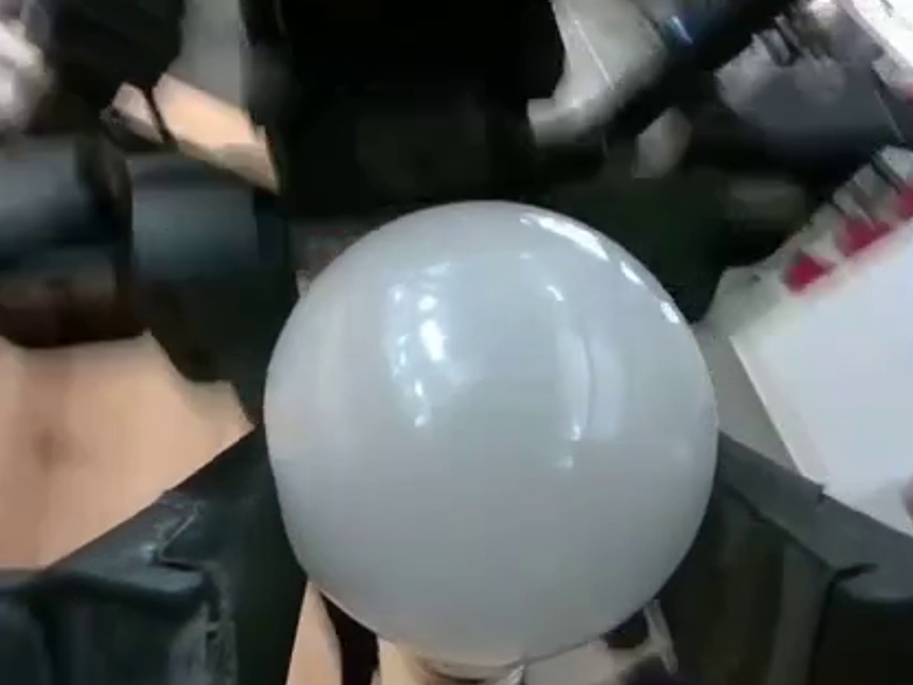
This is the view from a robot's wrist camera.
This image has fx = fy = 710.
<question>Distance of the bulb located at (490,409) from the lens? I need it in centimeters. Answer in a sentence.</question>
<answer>The camera sees the bulb located at (490,409) at a depth of 7.2 cm.</answer>
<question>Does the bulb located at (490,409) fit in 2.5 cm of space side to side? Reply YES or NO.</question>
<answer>NO</answer>
